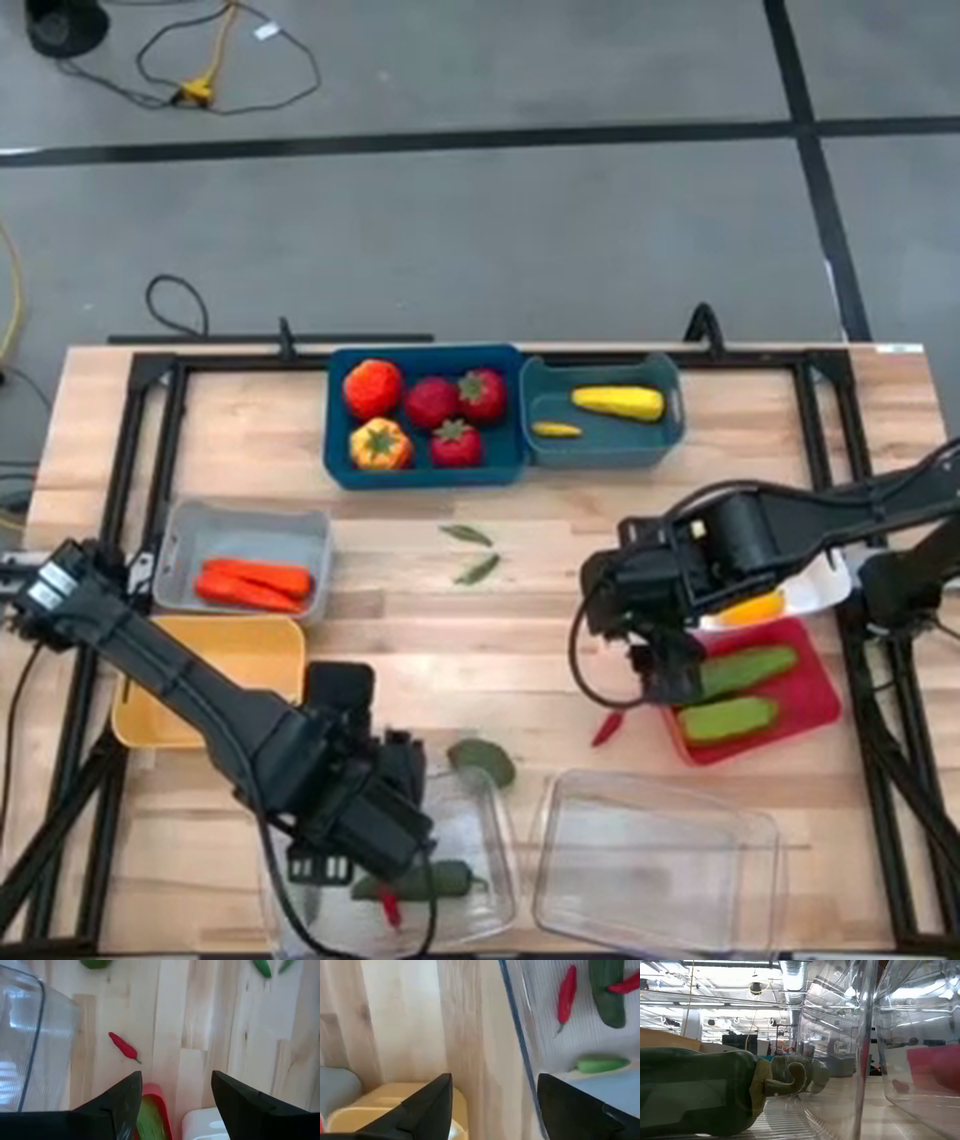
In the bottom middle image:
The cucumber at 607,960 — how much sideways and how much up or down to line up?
right by 105 mm and up by 54 mm
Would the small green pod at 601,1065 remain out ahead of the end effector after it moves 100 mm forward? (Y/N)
Y
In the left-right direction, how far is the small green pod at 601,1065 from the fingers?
right by 128 mm
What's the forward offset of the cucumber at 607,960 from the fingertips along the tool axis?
120 mm
